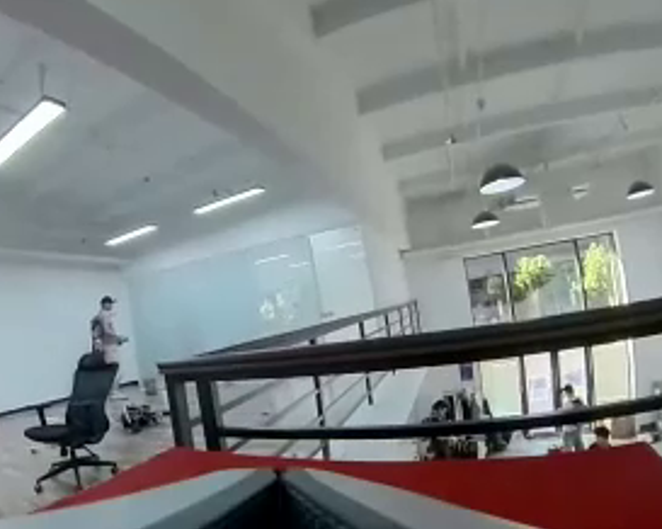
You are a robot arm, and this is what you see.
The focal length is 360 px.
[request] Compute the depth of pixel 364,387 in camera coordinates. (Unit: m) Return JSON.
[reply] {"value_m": 3.40}
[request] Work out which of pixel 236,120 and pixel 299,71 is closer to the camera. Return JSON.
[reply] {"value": "pixel 236,120"}
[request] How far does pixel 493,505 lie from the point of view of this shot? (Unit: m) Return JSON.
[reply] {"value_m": 0.52}
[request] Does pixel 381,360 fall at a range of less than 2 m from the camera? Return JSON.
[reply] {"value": true}
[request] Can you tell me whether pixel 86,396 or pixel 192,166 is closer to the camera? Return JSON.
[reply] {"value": "pixel 86,396"}
